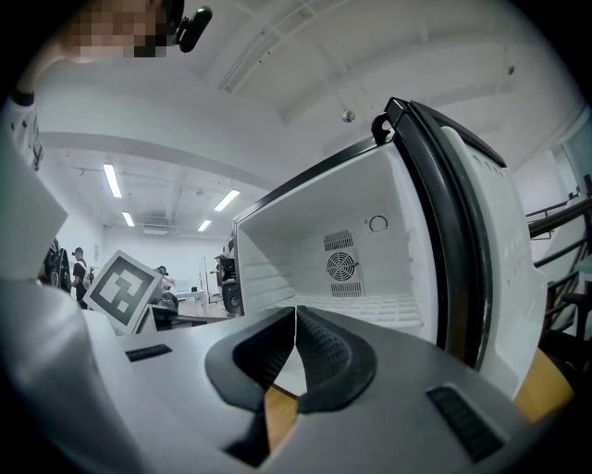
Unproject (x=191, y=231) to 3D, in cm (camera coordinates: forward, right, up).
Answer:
(418.9, -371.7, 17.7)

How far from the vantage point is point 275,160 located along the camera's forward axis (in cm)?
178.3

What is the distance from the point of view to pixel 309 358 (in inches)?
3.16

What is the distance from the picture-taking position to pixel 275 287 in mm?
394

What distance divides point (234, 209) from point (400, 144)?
4.253 m

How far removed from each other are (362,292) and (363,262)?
7.8 cm

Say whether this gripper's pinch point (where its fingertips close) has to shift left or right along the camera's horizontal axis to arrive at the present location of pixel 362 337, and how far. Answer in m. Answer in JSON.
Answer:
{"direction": "right", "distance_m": 0.041}

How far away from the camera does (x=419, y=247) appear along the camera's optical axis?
0.409 feet

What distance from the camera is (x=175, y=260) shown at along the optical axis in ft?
11.649

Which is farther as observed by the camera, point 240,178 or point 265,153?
point 265,153

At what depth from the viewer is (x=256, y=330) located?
68 mm

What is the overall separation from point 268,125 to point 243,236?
2.296m

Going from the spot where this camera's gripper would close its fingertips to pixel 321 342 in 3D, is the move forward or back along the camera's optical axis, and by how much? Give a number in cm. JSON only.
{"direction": "back", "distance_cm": 3.5}

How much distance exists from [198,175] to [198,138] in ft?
6.028

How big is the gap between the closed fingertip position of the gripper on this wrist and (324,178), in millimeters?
176

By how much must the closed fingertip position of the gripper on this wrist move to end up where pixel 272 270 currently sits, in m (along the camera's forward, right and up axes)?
(0.295, -0.066, -0.047)

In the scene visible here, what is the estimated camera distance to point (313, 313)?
9.3 centimetres

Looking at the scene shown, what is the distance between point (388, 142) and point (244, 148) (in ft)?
5.697

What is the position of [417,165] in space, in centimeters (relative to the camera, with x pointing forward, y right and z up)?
(10.0, 11.5, 6.9)

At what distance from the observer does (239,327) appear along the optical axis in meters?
0.069

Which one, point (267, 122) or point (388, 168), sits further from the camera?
point (267, 122)

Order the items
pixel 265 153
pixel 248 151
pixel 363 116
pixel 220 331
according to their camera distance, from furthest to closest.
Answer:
pixel 363 116 → pixel 265 153 → pixel 248 151 → pixel 220 331

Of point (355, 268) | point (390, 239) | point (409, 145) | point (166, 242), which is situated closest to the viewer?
point (409, 145)

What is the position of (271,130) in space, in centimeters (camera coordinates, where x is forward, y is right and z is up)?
(184.2, -40.0, 166.7)

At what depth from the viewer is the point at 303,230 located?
1.414 ft

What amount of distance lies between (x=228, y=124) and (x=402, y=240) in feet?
6.496

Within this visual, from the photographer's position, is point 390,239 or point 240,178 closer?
point 390,239
